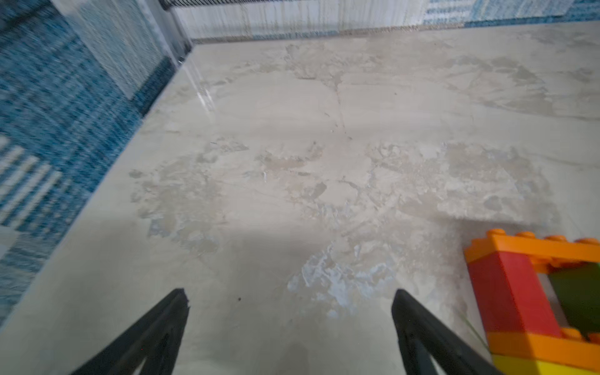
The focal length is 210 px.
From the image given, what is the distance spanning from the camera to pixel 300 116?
0.252 metres

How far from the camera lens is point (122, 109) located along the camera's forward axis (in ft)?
0.993

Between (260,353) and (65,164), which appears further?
(65,164)

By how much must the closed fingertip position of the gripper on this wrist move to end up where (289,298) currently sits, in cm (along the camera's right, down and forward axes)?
(-0.1, 2.7, 5.5)

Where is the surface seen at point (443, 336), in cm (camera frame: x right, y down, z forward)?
(5.0, 4.7, 6.8)

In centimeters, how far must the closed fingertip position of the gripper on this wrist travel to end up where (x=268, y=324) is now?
6.5

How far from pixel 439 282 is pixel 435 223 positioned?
42mm

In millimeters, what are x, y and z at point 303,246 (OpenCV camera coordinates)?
(11, 48, 169)

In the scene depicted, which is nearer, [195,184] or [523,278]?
[523,278]

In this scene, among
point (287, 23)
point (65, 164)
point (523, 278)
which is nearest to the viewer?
point (523, 278)

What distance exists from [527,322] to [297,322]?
0.405 feet

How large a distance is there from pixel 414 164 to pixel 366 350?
0.149 m

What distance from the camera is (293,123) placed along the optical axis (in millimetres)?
247

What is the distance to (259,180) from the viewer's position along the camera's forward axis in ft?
0.684

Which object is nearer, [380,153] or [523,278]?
[523,278]

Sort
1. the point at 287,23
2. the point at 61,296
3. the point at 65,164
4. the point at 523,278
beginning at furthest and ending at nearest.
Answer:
the point at 287,23, the point at 65,164, the point at 61,296, the point at 523,278

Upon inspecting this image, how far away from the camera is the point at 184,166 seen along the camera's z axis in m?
0.231

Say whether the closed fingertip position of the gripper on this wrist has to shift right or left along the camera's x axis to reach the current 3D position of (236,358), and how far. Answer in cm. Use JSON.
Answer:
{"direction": "left", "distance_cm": 3.5}

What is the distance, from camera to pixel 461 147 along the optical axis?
20.1 cm

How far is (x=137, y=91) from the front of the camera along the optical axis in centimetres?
32.5

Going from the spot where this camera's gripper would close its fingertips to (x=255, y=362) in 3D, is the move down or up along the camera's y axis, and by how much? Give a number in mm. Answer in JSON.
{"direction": "down", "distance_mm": 57}

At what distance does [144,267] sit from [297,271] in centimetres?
12.8

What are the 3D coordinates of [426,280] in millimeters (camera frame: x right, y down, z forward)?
(95, 64, 146)

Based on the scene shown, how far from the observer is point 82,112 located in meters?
0.258

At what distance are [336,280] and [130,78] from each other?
0.380m

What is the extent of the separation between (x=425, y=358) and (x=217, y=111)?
28.8 centimetres

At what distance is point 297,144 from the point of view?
0.749 feet
